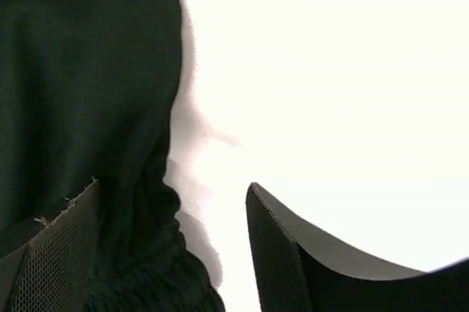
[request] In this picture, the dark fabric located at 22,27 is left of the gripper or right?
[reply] left
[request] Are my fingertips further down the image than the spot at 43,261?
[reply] no
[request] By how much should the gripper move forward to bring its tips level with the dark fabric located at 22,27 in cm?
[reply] 5.5
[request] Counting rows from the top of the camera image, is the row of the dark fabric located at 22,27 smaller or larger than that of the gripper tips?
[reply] smaller
